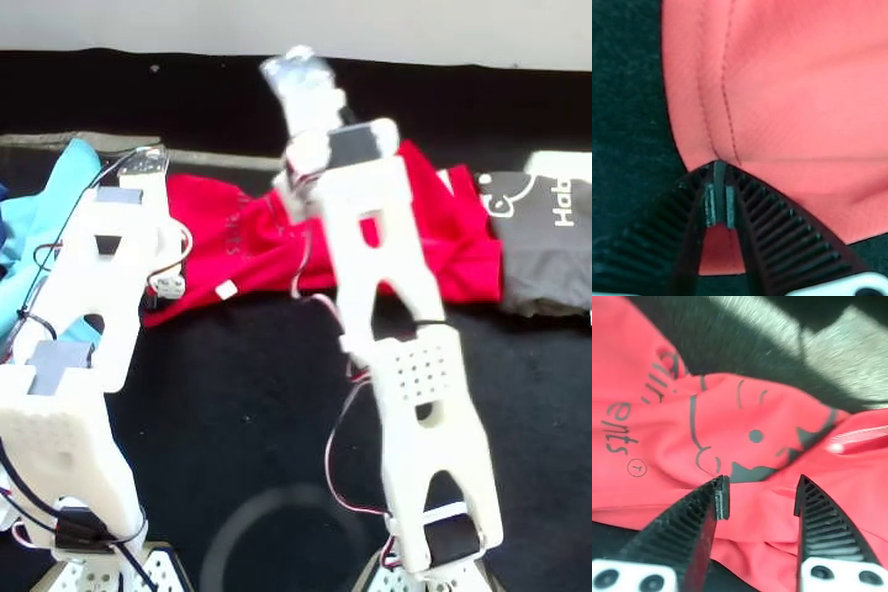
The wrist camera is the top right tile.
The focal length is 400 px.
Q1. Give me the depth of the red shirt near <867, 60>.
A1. Approximately 12.7 cm

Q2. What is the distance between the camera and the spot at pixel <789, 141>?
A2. Approximately 13.3 cm

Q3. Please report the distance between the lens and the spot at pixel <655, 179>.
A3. Approximately 14.0 cm

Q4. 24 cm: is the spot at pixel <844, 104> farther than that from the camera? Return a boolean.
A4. False

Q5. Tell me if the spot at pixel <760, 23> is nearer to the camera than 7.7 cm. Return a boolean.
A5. False

